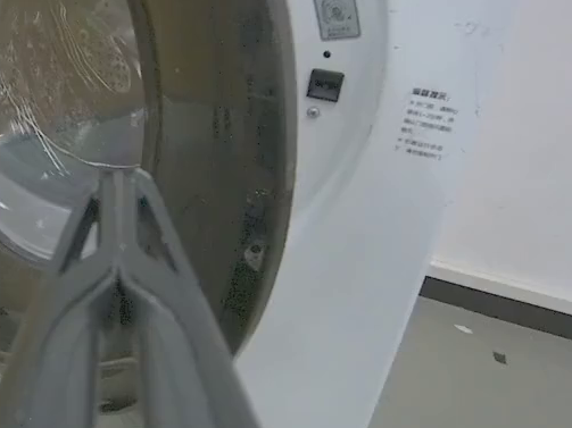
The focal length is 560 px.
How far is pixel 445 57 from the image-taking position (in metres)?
0.383

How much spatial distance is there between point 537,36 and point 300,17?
0.566 metres

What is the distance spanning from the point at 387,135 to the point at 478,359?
0.648 m

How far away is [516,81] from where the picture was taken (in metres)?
0.885

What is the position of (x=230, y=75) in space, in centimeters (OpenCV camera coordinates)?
(-2.0, -5.3, 21.4)

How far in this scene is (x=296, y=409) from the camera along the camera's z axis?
0.548m

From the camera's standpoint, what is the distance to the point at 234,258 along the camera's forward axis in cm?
24.2

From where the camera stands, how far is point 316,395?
1.756 feet

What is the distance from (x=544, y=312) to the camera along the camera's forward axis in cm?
103.5

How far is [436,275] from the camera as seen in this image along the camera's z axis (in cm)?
104.1

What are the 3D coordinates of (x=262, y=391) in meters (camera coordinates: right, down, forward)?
(-0.024, 0.163, 0.545)

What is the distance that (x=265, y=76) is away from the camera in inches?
8.17

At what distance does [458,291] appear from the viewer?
1.045 m

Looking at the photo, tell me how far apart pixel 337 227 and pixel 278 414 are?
8.24 inches

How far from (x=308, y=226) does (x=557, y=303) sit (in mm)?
688

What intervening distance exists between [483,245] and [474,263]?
3.6cm

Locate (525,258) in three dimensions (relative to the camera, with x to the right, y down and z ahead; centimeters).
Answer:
(35.1, 6.4, 100.2)
